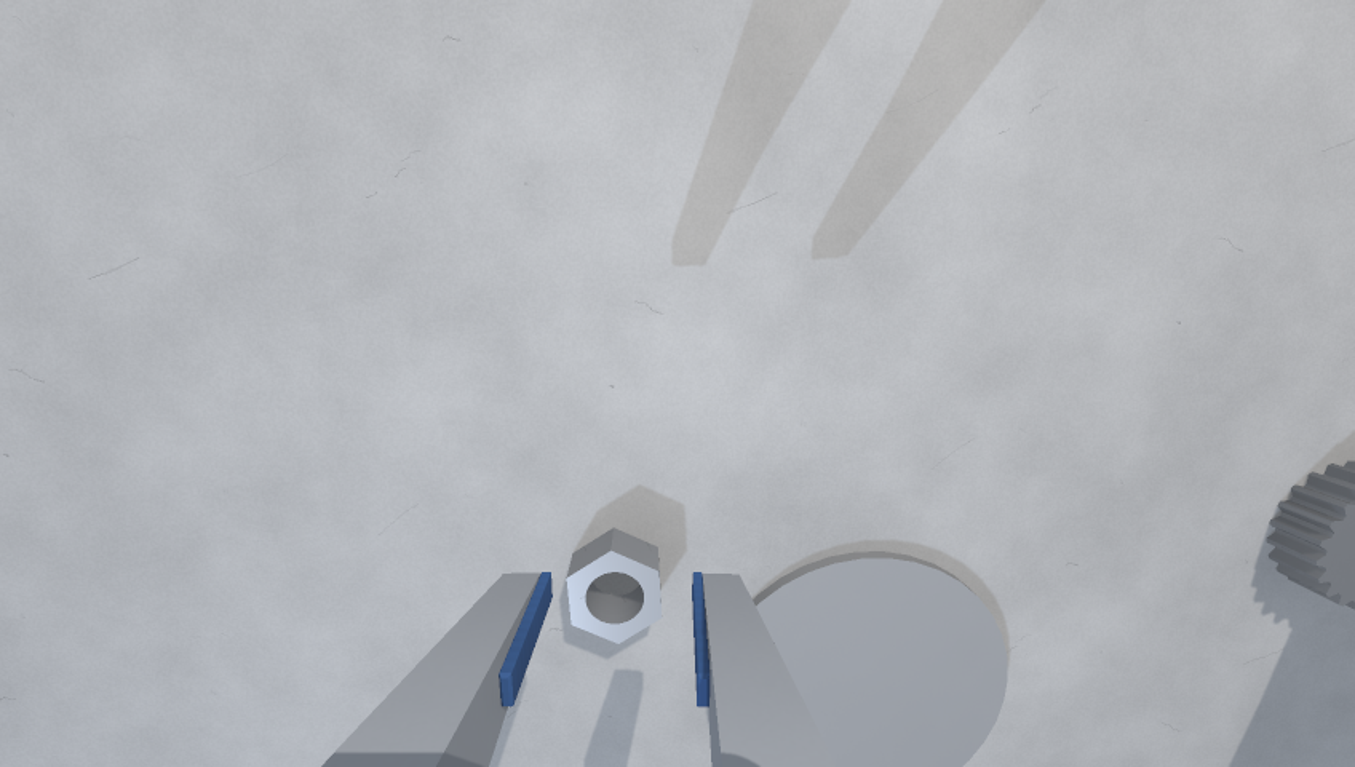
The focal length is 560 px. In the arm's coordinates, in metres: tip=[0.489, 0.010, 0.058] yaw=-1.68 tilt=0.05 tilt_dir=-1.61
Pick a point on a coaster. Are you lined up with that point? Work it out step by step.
Coaster: pixel (889, 659)
Spot straight below the gripper: (630, 468)
Gap right in the image ≈ 0.082 m
Gap up in the image ≈ -0.063 m
Image right, in the arm's axes = (cos(yaw), sin(yaw)) = (cos(-1.68), sin(-1.68)) = (-0.109, -0.994)
Image up, in the arm's axes = (-sin(yaw), cos(yaw)) = (0.994, -0.109)
Move = gap right × image right + gap up × image up = 0.082 × (-0.109, -0.994) + (-0.063) × (0.994, -0.109) = (-0.072, -0.075) m
Goal = tip + move = (0.489, 0.010) + (-0.072, -0.075) = (0.417, -0.065) m
Distance to move = √((-0.072)² + (-0.075)²) = 0.104 m
Lined up (within 0.02 m)? 0.104 ≥ 0.02, so no
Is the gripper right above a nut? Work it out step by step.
Nut: pixel (612, 608)
Spot straight below the gripper: (630, 468)
Gap right in the image ≈ -0.005 m
Gap up in the image ≈ -0.041 m
Image right, in the arm's axes = (cos(yaw), sin(yaw)) = (cos(-1.68), sin(-1.68)) = (-0.109, -0.994)
Image up, in the arm's axes = (-sin(yaw), cos(yaw)) = (0.994, -0.109)
Move = gap right × image right + gap up × image up = -0.005 × (-0.109, -0.994) + (-0.041) × (0.994, -0.109) = (-0.040, 0.009) m
Goal = tip + move = (0.489, 0.010) + (-0.040, 0.009) = (0.449, 0.019) m
Distance to move = √((-0.040)² + 0.009²) = 0.041 m
Lined up (within 0.02 m)? 0.041 ≥ 0.02, so no
